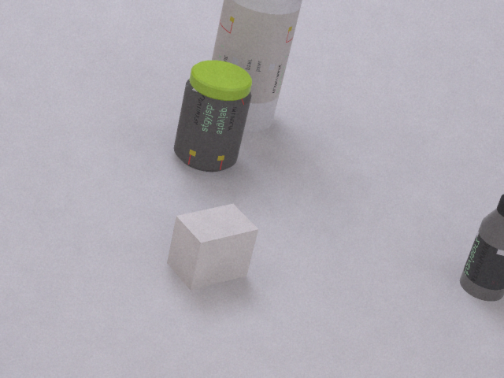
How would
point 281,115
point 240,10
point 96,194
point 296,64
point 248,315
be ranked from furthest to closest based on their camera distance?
point 296,64, point 281,115, point 240,10, point 96,194, point 248,315

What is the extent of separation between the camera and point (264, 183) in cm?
122.4

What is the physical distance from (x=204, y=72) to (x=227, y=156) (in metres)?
0.097

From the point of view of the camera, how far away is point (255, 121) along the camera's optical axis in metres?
1.306

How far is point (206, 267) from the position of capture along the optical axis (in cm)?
103.4

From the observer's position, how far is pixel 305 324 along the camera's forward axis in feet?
3.385

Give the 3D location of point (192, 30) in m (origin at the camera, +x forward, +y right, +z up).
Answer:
(1.517, -0.082, 0.219)

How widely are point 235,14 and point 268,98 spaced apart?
11.3 centimetres

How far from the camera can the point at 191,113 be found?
1185mm

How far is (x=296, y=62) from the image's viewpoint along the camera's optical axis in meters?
1.498

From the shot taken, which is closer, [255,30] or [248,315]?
[248,315]

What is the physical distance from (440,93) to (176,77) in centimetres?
37.2

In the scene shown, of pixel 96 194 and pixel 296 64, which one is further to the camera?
pixel 296 64

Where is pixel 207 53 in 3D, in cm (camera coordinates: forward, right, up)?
(146.5, -5.9, 18.0)

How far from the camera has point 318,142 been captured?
4.346ft

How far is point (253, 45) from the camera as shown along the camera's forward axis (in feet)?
4.092

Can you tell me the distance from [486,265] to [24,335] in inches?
18.11

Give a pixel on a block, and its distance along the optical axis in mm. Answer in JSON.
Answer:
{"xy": [212, 246], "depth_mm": 1021}
